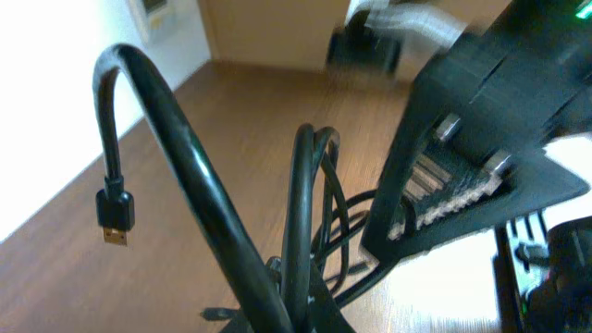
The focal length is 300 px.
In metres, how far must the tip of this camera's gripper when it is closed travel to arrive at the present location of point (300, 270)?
0.023

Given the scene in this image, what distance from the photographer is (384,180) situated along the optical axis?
4.92 inches

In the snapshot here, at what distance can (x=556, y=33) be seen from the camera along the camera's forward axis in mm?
123

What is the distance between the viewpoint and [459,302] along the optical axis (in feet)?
1.252

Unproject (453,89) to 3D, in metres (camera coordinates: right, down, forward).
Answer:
(0.056, -0.028, 0.107)

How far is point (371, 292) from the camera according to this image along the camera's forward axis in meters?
0.394

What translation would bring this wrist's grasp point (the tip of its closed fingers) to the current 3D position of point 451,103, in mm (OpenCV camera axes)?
(57, -57, 12)

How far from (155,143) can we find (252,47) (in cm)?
41.2

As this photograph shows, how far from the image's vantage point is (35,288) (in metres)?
0.419

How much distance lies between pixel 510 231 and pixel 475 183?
40.7 cm

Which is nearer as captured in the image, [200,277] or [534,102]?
[534,102]

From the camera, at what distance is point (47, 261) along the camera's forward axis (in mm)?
448

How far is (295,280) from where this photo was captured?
0.238ft

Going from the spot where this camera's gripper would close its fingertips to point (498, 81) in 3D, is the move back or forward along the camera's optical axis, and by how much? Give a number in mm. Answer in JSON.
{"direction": "forward", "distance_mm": 18}

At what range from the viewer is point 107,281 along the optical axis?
0.421 m

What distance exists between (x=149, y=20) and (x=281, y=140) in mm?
401

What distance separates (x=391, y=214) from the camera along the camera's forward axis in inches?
4.93

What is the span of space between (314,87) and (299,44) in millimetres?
138

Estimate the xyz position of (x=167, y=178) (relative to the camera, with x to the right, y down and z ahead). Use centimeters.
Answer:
(-24.1, 2.2, 56.1)

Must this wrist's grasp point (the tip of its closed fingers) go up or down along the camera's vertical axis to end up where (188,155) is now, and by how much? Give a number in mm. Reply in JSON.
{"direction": "up", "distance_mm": 36}

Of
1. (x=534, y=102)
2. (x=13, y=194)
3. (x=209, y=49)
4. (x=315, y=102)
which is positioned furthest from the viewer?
(x=209, y=49)

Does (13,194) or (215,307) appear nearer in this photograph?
(215,307)

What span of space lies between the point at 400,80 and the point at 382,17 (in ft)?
2.212

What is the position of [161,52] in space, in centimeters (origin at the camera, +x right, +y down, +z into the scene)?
(-32.8, -28.0, 72.6)

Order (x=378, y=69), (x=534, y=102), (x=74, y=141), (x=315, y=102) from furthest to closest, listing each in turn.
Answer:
(x=315, y=102) > (x=74, y=141) > (x=378, y=69) > (x=534, y=102)

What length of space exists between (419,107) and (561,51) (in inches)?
2.67
